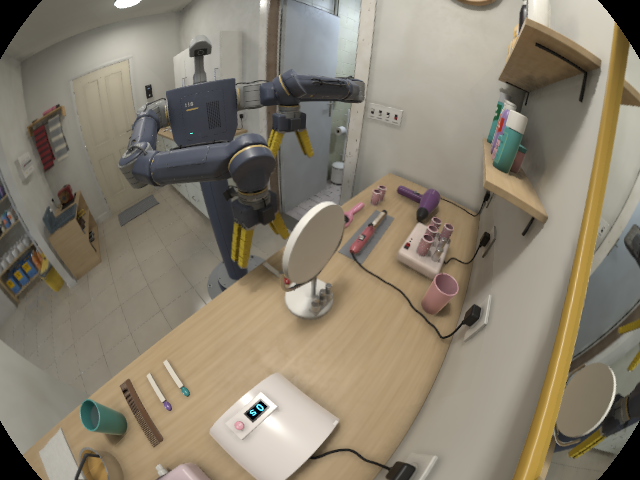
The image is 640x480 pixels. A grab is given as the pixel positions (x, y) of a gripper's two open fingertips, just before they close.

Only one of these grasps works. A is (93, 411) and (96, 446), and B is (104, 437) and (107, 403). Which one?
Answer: B

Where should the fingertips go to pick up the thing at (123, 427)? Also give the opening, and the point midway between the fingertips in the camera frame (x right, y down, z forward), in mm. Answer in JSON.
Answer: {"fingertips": [[106, 401], [108, 437]], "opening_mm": 82, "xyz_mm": [-428, 360, 181]}

